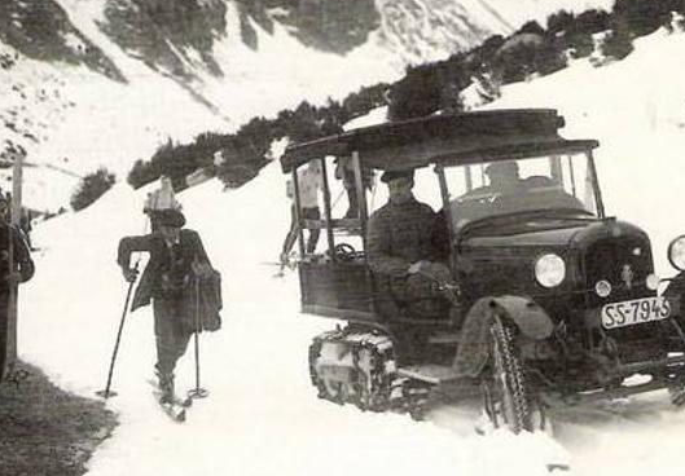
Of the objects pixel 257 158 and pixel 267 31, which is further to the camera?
pixel 267 31

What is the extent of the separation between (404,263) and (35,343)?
25.5 ft

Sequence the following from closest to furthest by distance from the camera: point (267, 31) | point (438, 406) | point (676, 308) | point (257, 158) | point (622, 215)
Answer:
point (676, 308), point (438, 406), point (622, 215), point (257, 158), point (267, 31)

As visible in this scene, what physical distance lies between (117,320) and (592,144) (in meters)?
9.16

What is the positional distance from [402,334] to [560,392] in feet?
4.94

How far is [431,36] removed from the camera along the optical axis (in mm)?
70047

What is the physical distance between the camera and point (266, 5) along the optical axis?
64490 millimetres

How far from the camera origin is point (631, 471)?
5.68m

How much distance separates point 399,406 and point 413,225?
1.50 meters

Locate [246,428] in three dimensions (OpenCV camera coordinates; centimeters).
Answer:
(-73, 146, 794)

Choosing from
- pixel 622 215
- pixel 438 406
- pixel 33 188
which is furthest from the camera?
pixel 33 188

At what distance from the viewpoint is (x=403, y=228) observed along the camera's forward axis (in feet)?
25.7

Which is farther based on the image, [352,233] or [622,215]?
[622,215]

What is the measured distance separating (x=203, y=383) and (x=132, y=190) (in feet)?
58.8

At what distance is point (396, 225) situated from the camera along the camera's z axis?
25.7 feet

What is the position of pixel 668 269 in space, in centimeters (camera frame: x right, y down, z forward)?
(352, 34, 1115)

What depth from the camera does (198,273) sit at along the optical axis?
9.13 meters

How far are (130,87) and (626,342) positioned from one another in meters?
44.6

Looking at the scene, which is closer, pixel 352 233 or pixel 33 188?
pixel 352 233

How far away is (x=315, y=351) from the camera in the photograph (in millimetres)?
9656

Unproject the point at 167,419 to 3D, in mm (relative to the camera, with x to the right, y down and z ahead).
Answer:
(-1449, 1508, 8606)

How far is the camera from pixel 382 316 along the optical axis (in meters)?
7.95

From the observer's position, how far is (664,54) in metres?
15.8
